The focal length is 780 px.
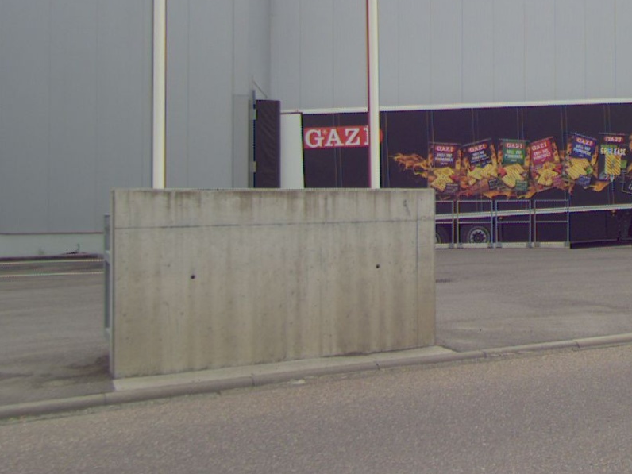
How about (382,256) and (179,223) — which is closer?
(179,223)

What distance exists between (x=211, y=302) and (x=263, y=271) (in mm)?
465

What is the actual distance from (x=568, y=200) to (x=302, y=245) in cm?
1505

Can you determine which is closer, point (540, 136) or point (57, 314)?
point (57, 314)

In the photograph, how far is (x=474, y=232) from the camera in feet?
66.4

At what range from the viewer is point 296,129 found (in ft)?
65.8

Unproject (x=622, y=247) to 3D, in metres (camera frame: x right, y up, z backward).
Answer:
(7.04, -0.28, -17.20)

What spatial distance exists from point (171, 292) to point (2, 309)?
171 inches

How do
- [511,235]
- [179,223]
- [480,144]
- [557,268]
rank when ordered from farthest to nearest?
[480,144] > [511,235] > [557,268] > [179,223]

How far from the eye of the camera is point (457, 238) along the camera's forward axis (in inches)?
742

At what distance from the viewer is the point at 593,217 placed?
65.9 feet

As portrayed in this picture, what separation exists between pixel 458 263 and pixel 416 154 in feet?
20.9

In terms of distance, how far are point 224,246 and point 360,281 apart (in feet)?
3.97

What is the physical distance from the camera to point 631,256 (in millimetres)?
14988

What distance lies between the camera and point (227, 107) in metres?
18.7

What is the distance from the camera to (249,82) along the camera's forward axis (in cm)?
1964

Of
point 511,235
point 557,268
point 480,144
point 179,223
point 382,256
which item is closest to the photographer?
point 179,223

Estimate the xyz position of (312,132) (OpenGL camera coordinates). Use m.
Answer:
(-0.06, 2.55, -20.16)

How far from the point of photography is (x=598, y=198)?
20.0m

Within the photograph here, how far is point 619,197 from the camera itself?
786 inches

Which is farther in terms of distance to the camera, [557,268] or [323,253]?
[557,268]

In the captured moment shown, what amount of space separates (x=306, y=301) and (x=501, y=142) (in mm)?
14410

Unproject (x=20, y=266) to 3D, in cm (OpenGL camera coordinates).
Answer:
(-525, -46, -1568)
